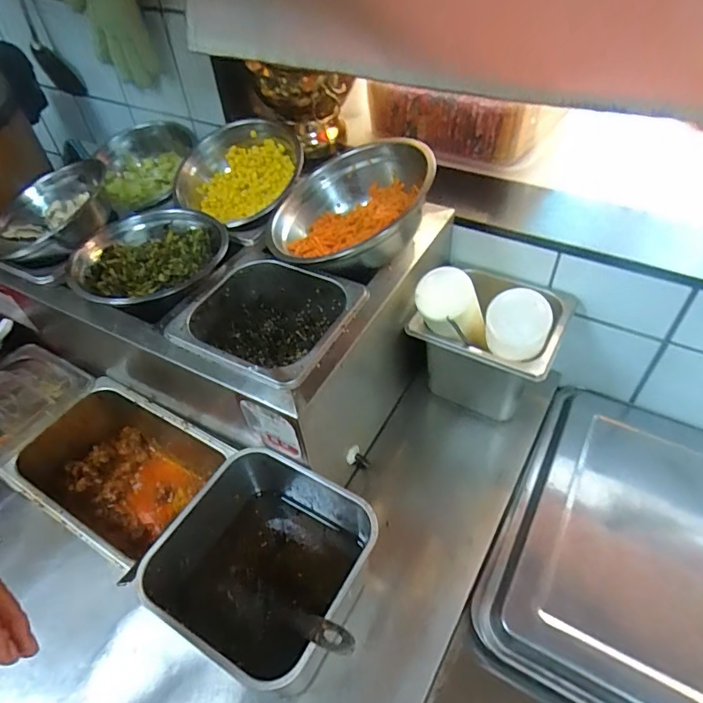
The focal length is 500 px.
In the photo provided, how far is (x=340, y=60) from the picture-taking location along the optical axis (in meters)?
0.845

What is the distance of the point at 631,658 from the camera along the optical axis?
0.490 metres

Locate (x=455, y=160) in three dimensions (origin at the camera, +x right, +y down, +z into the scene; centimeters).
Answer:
(15.8, -29.0, 76.1)

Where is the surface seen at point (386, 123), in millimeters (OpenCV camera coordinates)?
(55, -355, 780)

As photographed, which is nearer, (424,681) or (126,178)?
(424,681)

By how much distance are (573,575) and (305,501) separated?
0.299 metres

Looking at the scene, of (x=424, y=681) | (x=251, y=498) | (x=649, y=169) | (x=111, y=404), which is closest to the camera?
(x=424, y=681)

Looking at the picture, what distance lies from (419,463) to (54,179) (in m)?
0.630

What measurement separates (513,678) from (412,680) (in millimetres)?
109

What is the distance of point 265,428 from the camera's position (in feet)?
1.627

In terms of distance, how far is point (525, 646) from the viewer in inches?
20.18

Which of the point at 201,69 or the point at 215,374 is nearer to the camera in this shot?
the point at 215,374

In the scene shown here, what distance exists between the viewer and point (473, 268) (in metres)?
0.686

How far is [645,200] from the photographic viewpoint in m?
0.762

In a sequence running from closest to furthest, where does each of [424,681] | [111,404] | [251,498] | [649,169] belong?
[424,681], [251,498], [111,404], [649,169]

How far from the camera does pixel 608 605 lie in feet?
1.700

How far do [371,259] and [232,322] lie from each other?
0.188 metres

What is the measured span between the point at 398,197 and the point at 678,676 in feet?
1.913

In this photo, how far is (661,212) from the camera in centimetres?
76.2

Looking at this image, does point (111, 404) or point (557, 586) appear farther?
point (111, 404)

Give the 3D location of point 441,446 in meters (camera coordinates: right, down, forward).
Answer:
(0.122, 0.128, 0.678)

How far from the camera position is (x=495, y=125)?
691 millimetres

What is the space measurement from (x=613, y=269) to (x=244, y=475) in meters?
0.496
